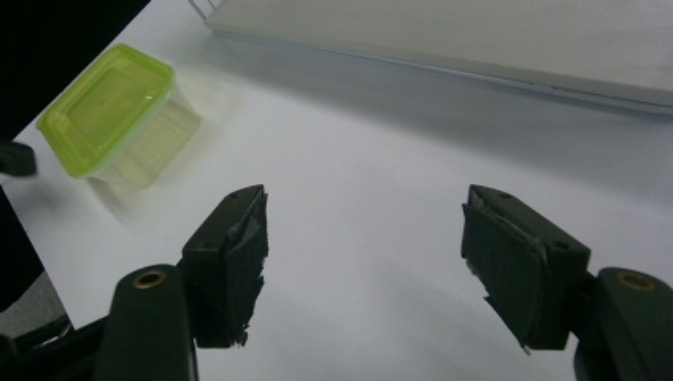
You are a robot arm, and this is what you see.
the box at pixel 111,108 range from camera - 28.0 cm.
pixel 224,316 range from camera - 7.1 cm.
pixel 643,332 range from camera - 5.2 cm.
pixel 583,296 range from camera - 6.6 cm.
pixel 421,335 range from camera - 15.9 cm.
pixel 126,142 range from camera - 26.1 cm.
